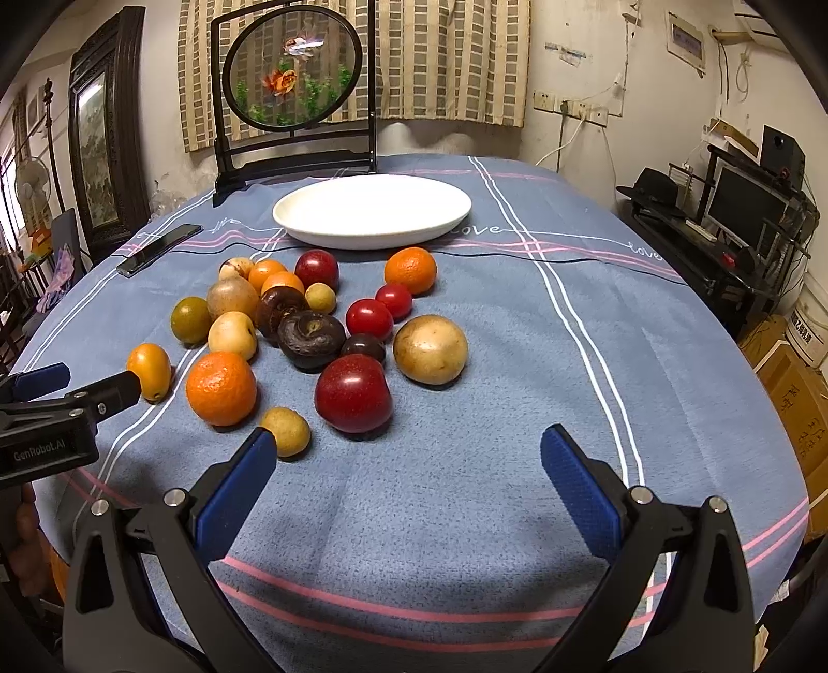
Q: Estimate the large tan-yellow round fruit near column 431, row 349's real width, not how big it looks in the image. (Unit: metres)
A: Approximately 0.045 metres.
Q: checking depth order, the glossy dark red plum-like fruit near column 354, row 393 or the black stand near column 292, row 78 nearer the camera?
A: The glossy dark red plum-like fruit.
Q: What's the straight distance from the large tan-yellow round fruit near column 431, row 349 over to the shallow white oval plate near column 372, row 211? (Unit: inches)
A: Approximately 12.0 inches.
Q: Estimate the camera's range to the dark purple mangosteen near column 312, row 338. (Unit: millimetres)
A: Approximately 199 millimetres.
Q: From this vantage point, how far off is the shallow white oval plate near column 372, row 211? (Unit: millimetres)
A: Approximately 418 millimetres.
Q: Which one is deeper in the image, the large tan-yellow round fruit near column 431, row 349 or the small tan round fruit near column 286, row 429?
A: The large tan-yellow round fruit.
